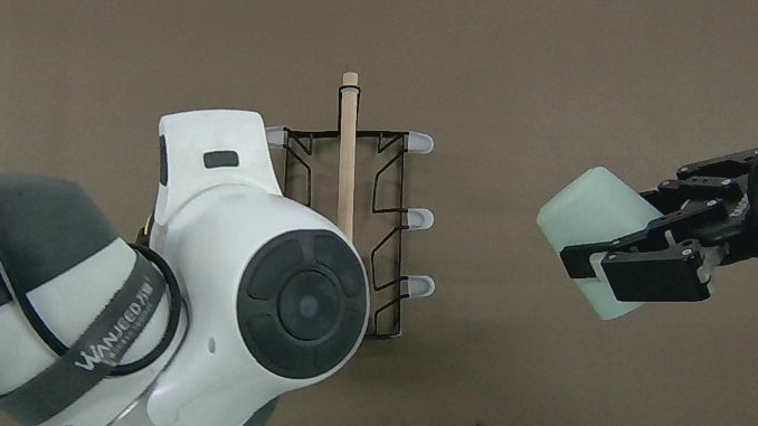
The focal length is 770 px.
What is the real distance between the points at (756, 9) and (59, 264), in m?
0.862
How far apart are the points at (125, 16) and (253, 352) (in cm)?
65.7
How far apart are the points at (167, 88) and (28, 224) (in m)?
0.576
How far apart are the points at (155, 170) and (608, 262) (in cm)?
56.2
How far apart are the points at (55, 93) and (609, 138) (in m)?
0.636
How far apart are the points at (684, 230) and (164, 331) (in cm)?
29.8
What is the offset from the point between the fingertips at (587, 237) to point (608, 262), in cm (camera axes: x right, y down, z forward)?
-1.3, 1.4, -7.7
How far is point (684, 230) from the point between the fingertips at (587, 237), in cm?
9.1
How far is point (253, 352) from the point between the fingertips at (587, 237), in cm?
28.6
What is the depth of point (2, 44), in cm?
87.9
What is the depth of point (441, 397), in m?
0.838
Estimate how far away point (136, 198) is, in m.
0.866
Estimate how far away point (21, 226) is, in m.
0.329
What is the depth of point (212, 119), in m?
0.473
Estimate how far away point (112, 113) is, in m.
0.878
